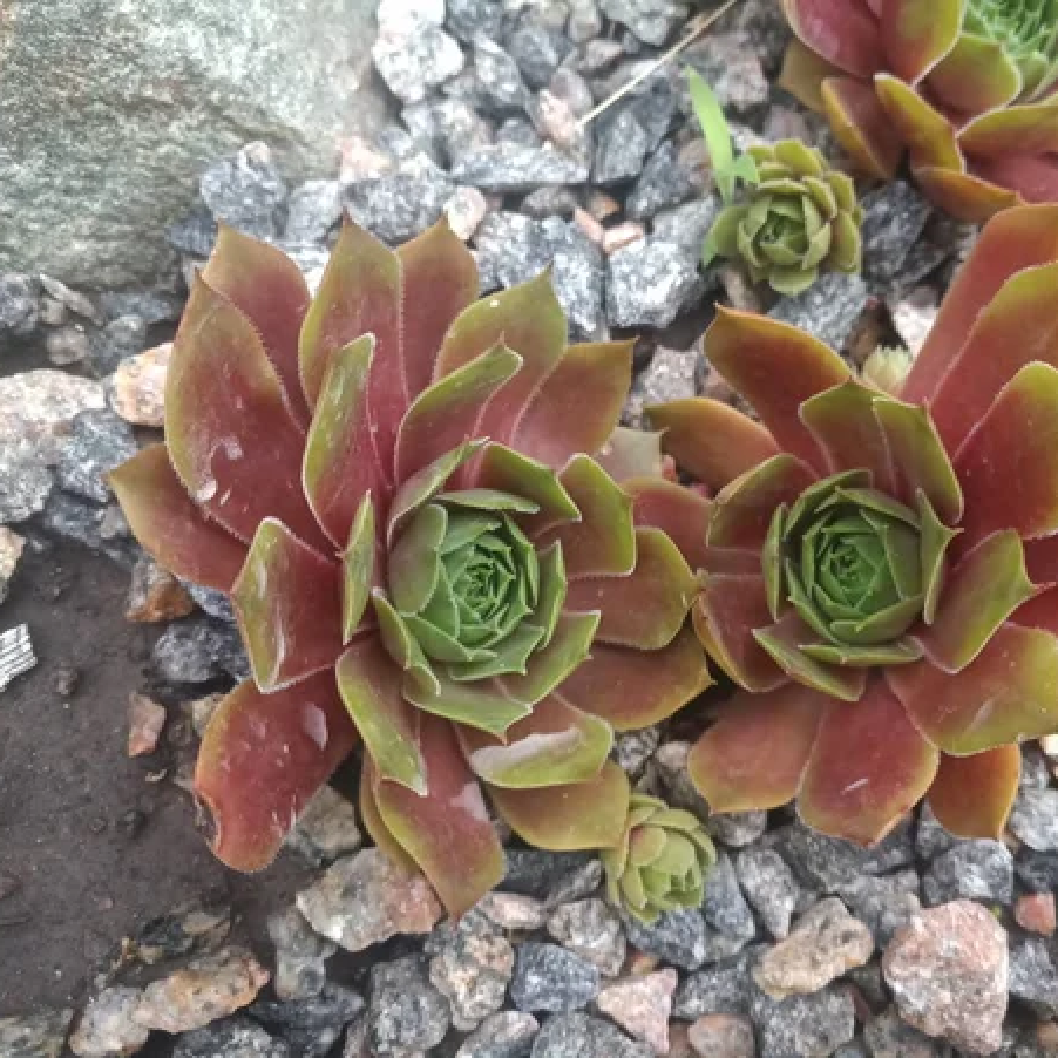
Can the hand, opened 0.3in, get around the speckled rock at (369, 901)? Answer yes or no.
no

Depth reading at the large succulent rosette at (960, 538)?
12.9in

What distance is the green leaf at (719, 137) from the camera at?
14.8in

longest dimension the speckled rock at (369, 901)
1.1in

What would the green leaf at (719, 137) measure tip to tip?
1.2in

distance from the speckled rock at (369, 901) to the large succulent rosette at (960, 538)?
5.2in

